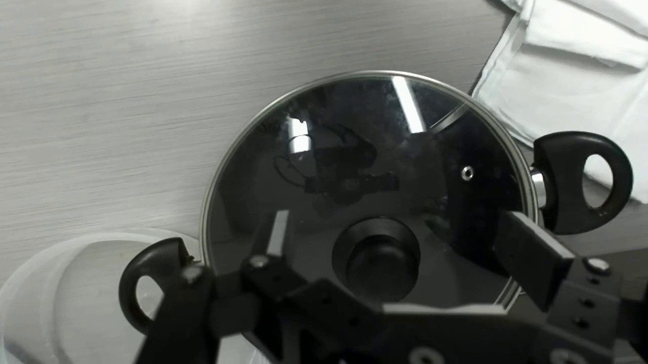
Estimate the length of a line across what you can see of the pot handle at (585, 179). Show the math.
Physical size ≈ 7.5 cm
Edges: (576, 131), (594, 228)
Apparent size = √((594 - 576)² + (228 - 131)²) = 99 px
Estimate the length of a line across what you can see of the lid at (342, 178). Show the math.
Physical size ≈ 22.3 cm
Edges: (226, 156), (535, 216)
Apparent size = √((535 - 226)² + (216 - 156)²) = 315 px
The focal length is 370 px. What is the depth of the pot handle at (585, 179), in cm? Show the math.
Depth = focal length · physical size / apparent size = 370 · 7.5 / 99 = 28.0 cm
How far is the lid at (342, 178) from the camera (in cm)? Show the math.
Depth = focal length · physical size / apparent size = 370 · 22.3 / 315 = 26.2 cm
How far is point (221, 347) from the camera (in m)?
0.41
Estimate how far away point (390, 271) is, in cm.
23.0
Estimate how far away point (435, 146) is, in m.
0.25
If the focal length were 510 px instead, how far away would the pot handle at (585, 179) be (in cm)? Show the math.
Depth = focal length · physical size / apparent size = 510 · 7.5 / 99 = 38.6 cm
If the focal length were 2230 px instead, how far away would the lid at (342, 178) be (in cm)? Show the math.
Depth = focal length · physical size / apparent size = 2230 · 22.3 / 315 = 157.9 cm
